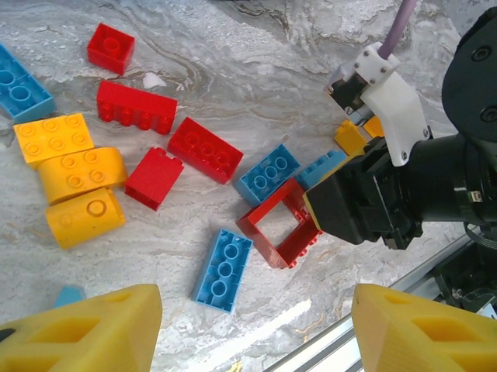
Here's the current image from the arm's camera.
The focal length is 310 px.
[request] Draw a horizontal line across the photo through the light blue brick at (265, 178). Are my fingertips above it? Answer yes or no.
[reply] No.
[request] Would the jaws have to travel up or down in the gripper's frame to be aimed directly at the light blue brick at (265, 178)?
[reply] To aim directly at the light blue brick at (265, 178), the end effector must shift, in its own frame, down.
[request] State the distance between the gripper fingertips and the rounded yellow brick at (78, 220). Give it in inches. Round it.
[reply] Around 7 inches to the rounded yellow brick at (78, 220).
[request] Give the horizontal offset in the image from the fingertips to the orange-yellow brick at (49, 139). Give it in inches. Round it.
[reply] 6 inches left to line up with the orange-yellow brick at (49, 139).
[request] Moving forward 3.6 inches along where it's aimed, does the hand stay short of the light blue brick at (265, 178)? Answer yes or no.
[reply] yes
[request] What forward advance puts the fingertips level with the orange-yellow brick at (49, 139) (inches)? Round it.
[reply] It's 6 inches.
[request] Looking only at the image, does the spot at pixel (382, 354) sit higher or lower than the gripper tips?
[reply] In the image, the spot at pixel (382, 354) appears lower than the gripper tips.
